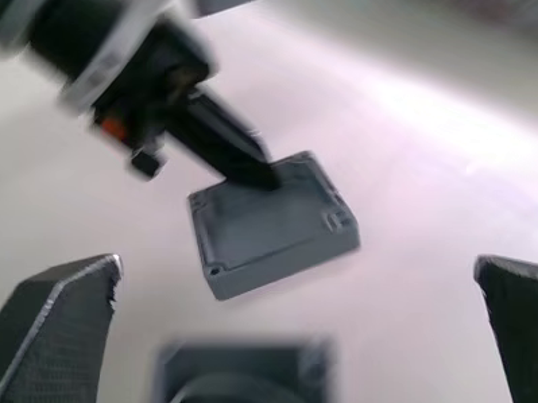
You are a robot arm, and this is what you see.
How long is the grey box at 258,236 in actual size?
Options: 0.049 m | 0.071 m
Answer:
0.071 m
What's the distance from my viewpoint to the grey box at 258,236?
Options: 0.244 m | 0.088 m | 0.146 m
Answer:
0.244 m
